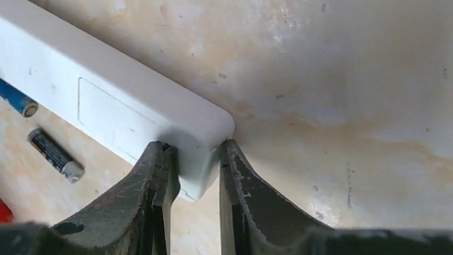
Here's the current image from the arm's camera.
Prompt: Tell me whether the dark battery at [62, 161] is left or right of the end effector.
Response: I'd say left.

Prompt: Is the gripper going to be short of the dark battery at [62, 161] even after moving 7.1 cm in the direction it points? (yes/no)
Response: no

